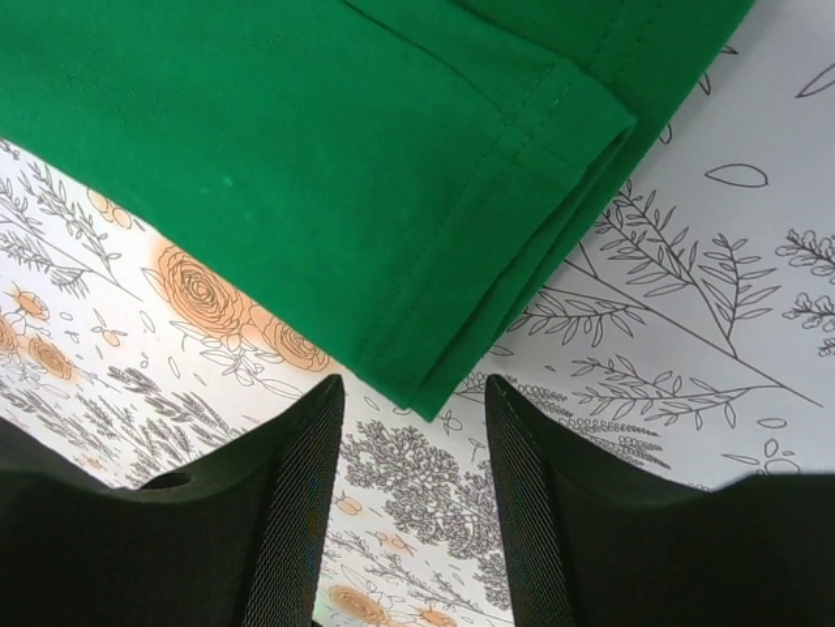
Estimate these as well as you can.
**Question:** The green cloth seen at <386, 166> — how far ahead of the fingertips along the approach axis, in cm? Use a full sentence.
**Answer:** In the gripper's forward direction, the gap from the tips to the green cloth seen at <386, 166> measures 3.1 cm.

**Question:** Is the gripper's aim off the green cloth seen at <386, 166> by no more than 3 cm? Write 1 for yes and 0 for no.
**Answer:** 0

